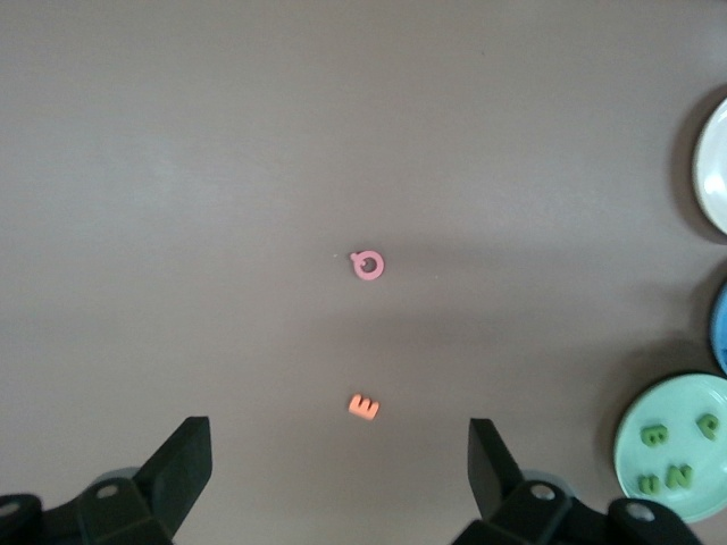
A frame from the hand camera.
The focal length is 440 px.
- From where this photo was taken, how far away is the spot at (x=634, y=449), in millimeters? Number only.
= 567
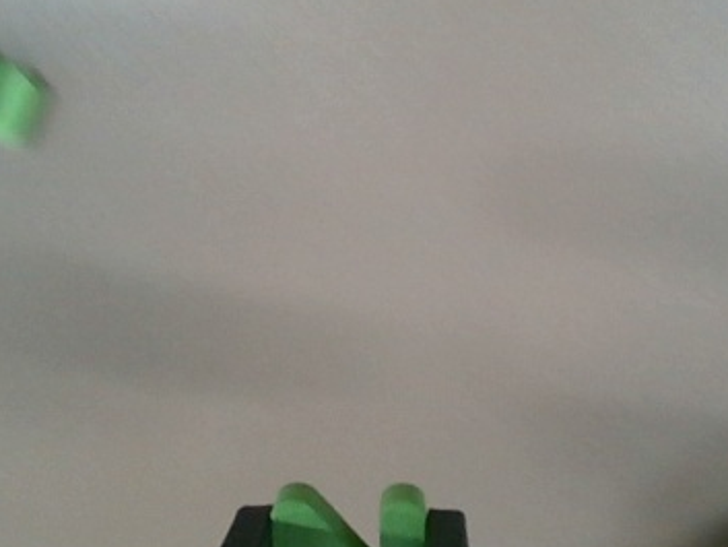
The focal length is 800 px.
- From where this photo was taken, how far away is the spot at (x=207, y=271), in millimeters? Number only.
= 275
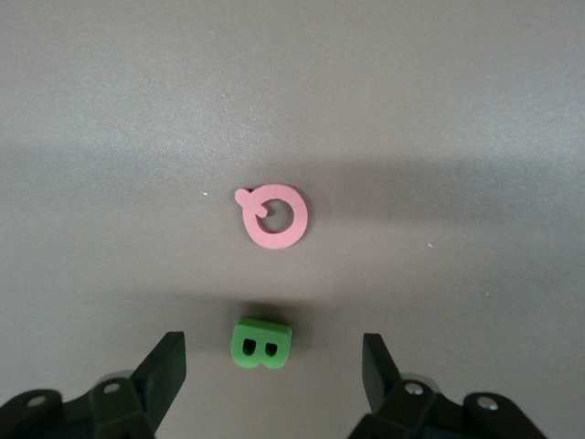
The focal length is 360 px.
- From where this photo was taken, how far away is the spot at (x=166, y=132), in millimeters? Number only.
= 180
